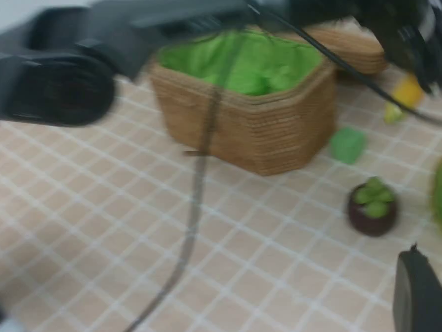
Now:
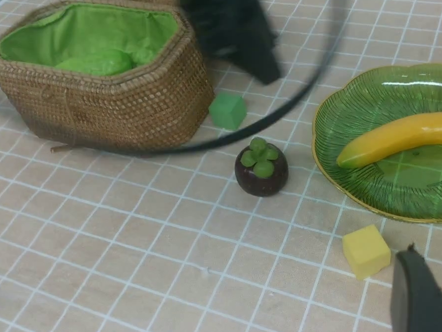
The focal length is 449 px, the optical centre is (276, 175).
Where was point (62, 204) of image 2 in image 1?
[181, 203]
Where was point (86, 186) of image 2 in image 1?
[203, 191]
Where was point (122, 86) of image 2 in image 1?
[262, 107]
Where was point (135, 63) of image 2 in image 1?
[269, 88]
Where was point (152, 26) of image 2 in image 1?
[294, 56]
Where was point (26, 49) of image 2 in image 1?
[180, 60]
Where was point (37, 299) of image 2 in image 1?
[143, 286]
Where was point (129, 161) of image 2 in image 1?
[245, 175]
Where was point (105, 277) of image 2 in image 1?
[206, 279]
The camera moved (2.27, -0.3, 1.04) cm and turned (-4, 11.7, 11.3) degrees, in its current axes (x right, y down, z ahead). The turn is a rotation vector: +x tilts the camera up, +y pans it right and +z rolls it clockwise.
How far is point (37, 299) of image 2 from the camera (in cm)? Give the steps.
In image 1: (143, 286)
Lens distortion: small
Without the rotation = (143, 286) rotated by (4, -11.7, -11.3) degrees = (63, 296)
Disparity in x = 63 - 37 = 26 px
Pixels from centre = 63 - 276 = -213 px
Depth = (focal length × move right - pixels from centre × move ahead) / disparity = (449 × 2.27 - (-213) × 1.04) / 26 = (1019.23 - (-221.52)) / 26 = 1240.75 / 26 = 47.7 cm
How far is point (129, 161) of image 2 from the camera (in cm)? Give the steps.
In image 1: (245, 175)
Lens distortion: small
Without the rotation = (245, 175) rotated by (4, -11.7, -11.3) degrees = (148, 159)
Disparity in x = 148 - 129 = 19 px
Pixels from centre = 148 - 276 = -128 px
Depth = (focal length × move right - pixels from centre × move ahead) / disparity = (449 × 2.27 - (-128) × 1.04) / 19 = (1019.23 - (-133.12)) / 19 = 1152.35 / 19 = 60.6 cm
